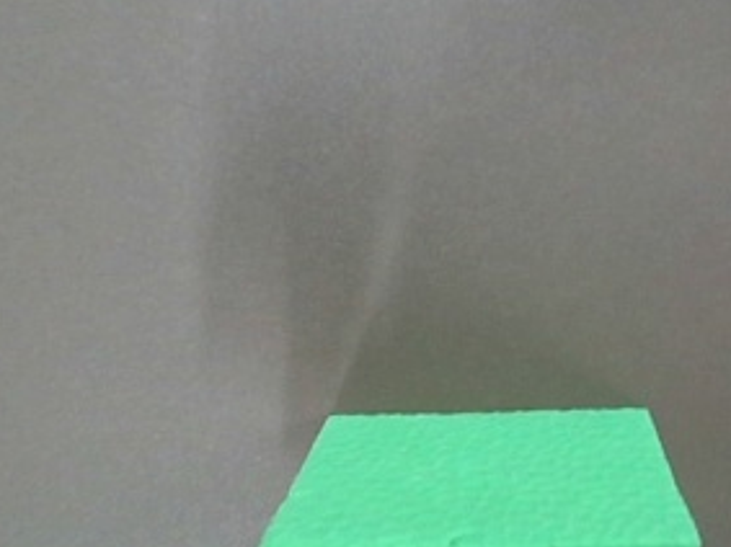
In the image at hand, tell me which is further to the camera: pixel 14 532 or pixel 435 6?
pixel 14 532

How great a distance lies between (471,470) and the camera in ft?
0.524

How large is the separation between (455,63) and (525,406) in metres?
0.066

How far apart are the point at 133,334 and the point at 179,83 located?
0.155 ft

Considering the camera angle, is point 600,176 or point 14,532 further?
point 14,532

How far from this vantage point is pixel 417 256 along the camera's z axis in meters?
0.187

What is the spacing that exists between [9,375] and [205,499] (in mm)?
43

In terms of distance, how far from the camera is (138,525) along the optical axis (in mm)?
200

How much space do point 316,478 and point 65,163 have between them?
0.078 metres

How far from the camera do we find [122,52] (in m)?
0.189

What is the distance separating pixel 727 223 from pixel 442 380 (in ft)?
0.200

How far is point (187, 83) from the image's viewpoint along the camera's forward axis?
0.188 meters

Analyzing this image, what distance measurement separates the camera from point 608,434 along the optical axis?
0.172 m

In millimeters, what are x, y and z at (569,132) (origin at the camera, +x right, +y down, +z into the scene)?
(37, -26, 180)

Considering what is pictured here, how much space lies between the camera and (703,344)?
7.17 inches

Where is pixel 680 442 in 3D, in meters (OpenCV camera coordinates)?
(0.060, 0.033, 0.186)

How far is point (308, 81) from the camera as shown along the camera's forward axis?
18.5 centimetres

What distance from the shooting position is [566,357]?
186mm

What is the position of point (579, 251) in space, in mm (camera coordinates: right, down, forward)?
(40, -4, 183)

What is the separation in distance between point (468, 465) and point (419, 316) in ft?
0.120
